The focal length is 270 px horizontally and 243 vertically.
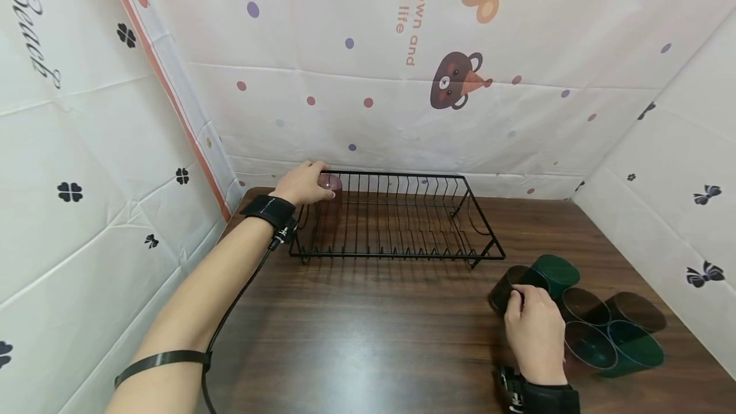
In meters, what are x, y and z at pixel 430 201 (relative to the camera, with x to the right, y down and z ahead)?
(0.170, -0.010, 0.706)

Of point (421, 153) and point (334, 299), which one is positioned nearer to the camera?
point (334, 299)

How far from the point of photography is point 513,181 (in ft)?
2.495

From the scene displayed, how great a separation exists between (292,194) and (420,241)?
1.022 ft

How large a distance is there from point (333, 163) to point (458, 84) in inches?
13.84

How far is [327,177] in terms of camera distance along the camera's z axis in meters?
0.652

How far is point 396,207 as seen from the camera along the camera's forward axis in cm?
68.9

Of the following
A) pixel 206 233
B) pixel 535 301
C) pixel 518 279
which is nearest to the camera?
pixel 535 301

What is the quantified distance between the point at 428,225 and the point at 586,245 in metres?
0.407

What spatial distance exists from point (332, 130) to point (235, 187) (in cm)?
36.5

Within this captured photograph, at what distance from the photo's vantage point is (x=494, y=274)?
59.8cm

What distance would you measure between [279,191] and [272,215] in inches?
3.23

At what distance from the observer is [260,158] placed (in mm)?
698

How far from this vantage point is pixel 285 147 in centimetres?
66.3

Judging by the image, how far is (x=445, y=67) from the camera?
507 mm

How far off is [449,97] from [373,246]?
0.387 meters

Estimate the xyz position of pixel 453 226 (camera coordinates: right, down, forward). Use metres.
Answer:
(0.211, 0.059, 0.651)

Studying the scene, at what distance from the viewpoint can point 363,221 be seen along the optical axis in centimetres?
66.5

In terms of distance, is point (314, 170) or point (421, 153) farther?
point (421, 153)

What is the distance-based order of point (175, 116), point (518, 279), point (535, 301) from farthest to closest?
1. point (518, 279)
2. point (175, 116)
3. point (535, 301)

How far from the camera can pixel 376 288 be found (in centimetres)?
56.3

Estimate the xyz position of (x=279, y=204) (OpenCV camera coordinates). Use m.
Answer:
(-0.140, -0.002, 0.424)

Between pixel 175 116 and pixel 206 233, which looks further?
pixel 206 233
